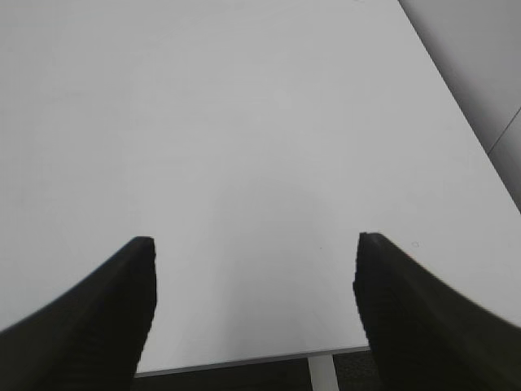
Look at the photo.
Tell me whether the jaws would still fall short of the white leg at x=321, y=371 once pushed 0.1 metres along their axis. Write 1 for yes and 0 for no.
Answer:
1
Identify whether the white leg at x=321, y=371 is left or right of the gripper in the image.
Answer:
right
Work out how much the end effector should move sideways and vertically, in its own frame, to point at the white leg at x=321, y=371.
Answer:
0.056 metres to the right / 0.213 metres down
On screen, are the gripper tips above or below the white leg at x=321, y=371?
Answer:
above
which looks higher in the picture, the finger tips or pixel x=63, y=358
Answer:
the finger tips
